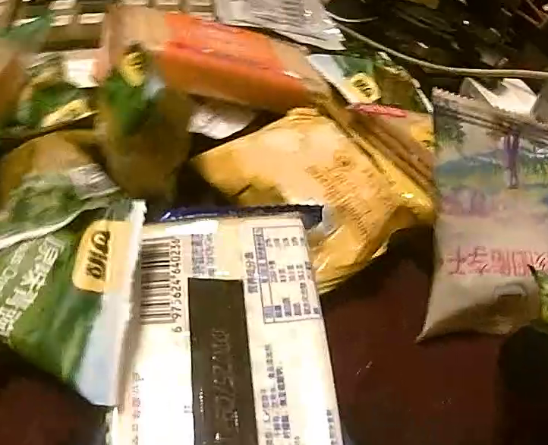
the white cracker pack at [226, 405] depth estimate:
10 cm
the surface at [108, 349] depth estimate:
10 cm
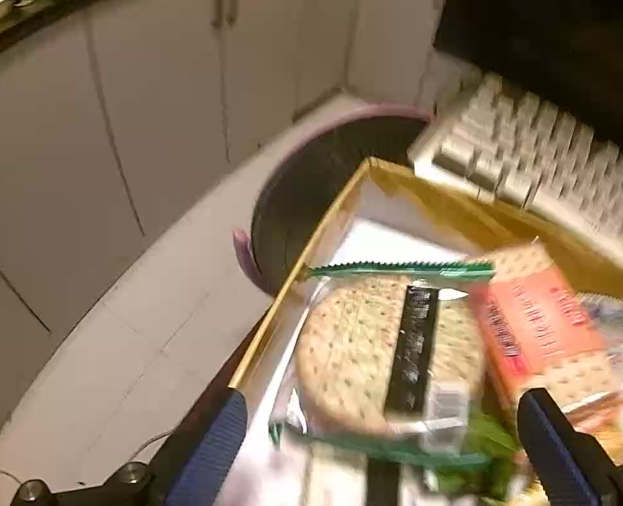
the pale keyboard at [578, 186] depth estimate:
24 cm
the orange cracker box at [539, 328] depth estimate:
16 cm
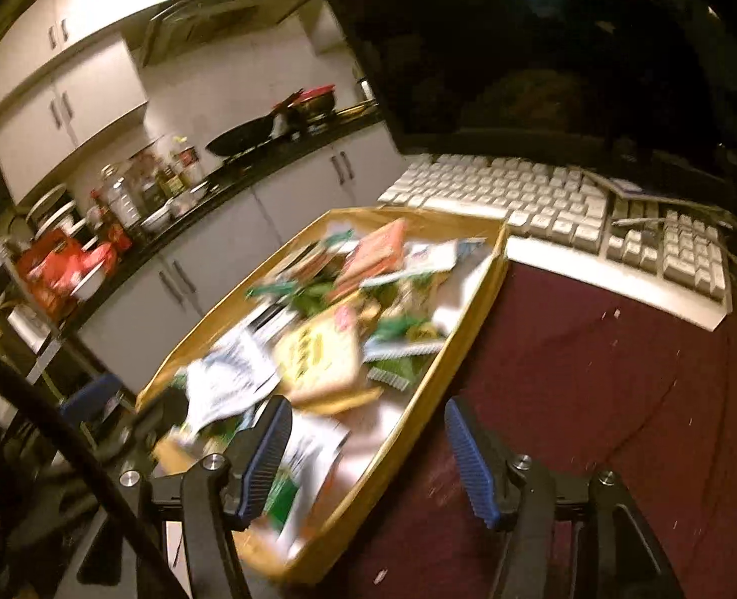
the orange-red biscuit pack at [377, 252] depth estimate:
26 cm
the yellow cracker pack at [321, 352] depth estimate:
19 cm
